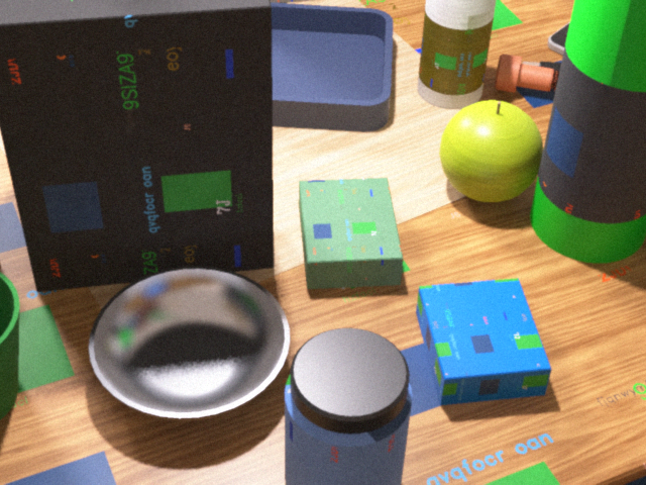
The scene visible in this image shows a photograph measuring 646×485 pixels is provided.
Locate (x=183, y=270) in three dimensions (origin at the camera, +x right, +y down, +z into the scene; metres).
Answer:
(-0.095, 0.019, 0.754)

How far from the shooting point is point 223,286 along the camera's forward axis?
75.6 cm

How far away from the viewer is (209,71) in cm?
67.1

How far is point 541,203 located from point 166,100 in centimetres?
29.5

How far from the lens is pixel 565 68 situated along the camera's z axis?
2.417 feet

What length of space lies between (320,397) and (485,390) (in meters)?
0.167

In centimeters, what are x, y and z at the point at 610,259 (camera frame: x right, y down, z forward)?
(21.1, 1.2, 81.0)

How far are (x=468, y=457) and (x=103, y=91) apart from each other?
317 millimetres

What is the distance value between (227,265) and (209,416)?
0.484ft

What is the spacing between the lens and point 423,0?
106.3 centimetres

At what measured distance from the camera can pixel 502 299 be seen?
74.5 centimetres

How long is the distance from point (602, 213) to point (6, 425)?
426 mm

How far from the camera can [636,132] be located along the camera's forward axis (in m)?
0.726

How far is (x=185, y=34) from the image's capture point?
2.133 feet

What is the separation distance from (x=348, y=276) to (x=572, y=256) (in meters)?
0.170

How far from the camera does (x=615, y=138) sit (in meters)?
0.732

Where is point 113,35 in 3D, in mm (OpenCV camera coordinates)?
(-121, -120, 643)

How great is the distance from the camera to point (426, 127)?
0.921m
